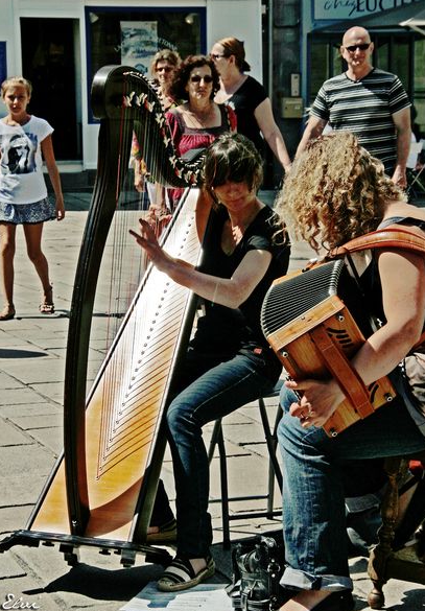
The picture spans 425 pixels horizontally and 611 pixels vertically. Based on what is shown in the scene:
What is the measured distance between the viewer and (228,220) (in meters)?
4.28

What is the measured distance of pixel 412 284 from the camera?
3239 mm

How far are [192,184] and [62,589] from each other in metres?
1.45

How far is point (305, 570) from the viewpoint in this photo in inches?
135

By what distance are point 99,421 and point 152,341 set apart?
1.31 feet

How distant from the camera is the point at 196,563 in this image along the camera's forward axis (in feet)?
12.5

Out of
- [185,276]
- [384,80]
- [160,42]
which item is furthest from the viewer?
[160,42]

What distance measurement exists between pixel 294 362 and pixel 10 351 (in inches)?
172

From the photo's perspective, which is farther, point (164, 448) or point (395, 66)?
point (395, 66)

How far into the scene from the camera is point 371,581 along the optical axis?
150 inches

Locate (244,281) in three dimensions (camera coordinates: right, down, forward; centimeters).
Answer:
(11, -8, 397)

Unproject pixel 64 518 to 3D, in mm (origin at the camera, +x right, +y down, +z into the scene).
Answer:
(-463, 666, 3776)

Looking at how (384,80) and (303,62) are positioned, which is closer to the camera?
(384,80)

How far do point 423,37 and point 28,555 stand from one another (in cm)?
1593

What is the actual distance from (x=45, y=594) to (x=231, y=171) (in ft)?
4.94

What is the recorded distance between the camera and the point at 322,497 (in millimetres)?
3402

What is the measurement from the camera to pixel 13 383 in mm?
6479

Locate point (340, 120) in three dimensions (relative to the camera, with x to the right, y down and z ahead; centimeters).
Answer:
(76, -110, 717)

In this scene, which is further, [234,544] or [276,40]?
[276,40]

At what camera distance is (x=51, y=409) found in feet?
19.4

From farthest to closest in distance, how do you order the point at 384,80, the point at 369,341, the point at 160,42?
the point at 160,42, the point at 384,80, the point at 369,341

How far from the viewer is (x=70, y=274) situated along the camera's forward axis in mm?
10361

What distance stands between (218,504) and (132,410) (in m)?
0.66
